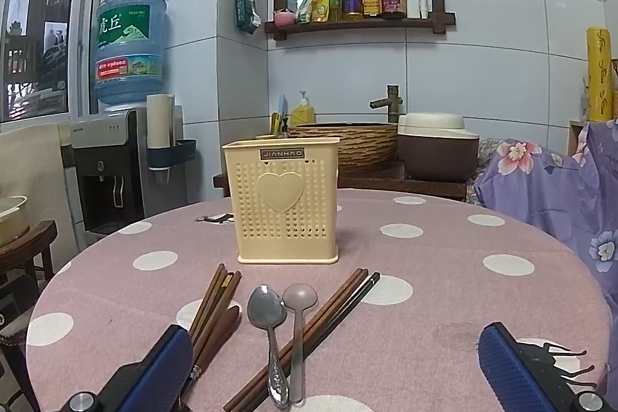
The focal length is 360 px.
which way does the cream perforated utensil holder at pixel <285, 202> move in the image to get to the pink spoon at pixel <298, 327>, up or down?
Down.

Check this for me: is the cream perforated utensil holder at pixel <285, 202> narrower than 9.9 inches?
Yep.

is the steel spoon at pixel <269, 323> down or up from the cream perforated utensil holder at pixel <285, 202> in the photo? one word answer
Down.

